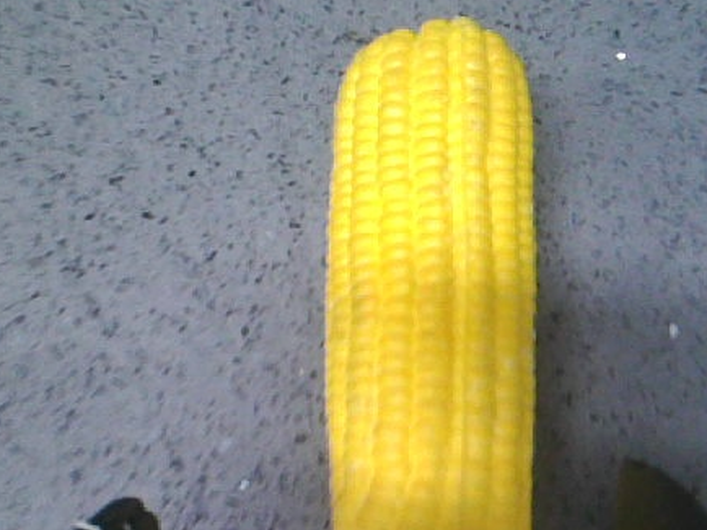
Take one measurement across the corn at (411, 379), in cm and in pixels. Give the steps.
Physical span ≈ 4.6 cm
Opposite edges: (326, 379), (533, 379)
Span in the image = 533 - 326 = 207 px
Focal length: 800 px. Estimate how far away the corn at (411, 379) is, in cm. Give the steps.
Distance from the camera = focal length * physical span / span in the image = 800 * 4.6 / 207 = 17.8 cm
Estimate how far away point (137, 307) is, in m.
0.22
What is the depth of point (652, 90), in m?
0.24
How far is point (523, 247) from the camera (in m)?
0.19
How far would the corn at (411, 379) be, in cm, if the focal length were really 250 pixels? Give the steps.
Distance from the camera = focal length * physical span / span in the image = 250 * 4.6 / 207 = 5.6 cm
